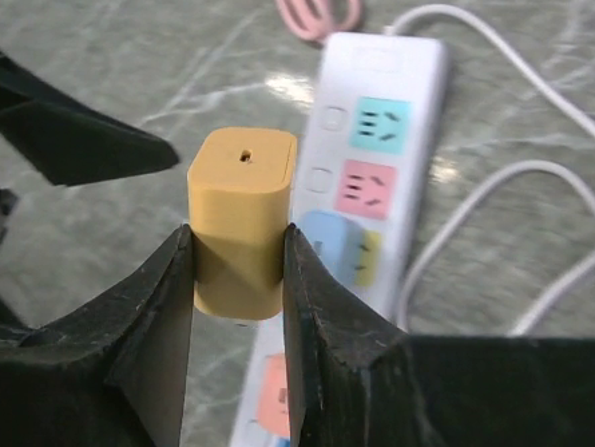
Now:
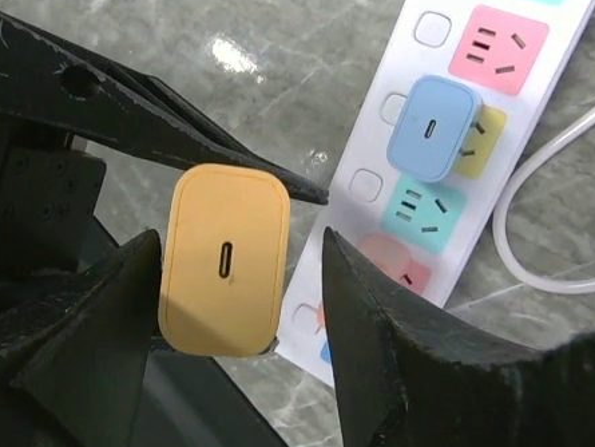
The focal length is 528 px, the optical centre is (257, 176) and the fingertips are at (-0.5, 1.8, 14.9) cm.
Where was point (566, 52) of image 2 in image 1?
[414, 185]
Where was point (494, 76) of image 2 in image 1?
[367, 208]
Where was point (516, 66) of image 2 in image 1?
[381, 199]
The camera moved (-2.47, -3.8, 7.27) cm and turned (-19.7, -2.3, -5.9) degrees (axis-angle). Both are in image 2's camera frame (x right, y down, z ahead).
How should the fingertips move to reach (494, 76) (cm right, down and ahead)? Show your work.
Match in image 1: (367, 208)
Lens distortion: small
Without the rotation = (367, 208) rotated by (19.7, 2.3, 5.9) degrees = (399, 35)
Shift in x = 399 - 494 = -95 px
Pixels from centre = 399 - 257 = 142 px
Depth = (focal length * move right - pixels from centre * move ahead) / shift = (528 * (-2.47) - 142 * 7.27) / (-95) = (-1304.16 - 1032.34) / (-95) = -2336.5 / (-95) = 24.6 cm
Right of the camera = (x - centre x) * depth / focal length = (494 - 257) * 24.6 / 528 = 11.0 cm
Down from the camera = (y - centre y) * depth / focal length = (76 - 176) * 24.6 / 528 = -4.7 cm
From the fingertips = (right, down, depth) - fingertips = (11.0, -4.7, 24.6) - (-0.5, 1.8, 14.9) = (11.5, -6.5, 9.7) cm
Between the fingers? no
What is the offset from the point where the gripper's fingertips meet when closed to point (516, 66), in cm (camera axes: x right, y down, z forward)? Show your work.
Match in image 1: (381, 199)
Lens distortion: small
Without the rotation = (381, 199) rotated by (19.7, 2.3, 5.9) degrees = (416, 27)
Shift in x = 416 - 516 = -100 px
Pixels from centre = 416 - 257 = 159 px
Depth = (focal length * move right - pixels from centre * move ahead) / shift = (528 * (-2.47) - 159 * 7.27) / (-100) = (-1304.16 - 1155.93) / (-100) = -2460.09 / (-100) = 24.6 cm
Right of the camera: about 12.2 cm
Down from the camera: about -5.2 cm
From the fingertips = (right, down, depth) - fingertips = (12.2, -5.2, 24.6) - (-0.5, 1.8, 14.9) = (12.7, -7.0, 9.7) cm
Between the fingers? no
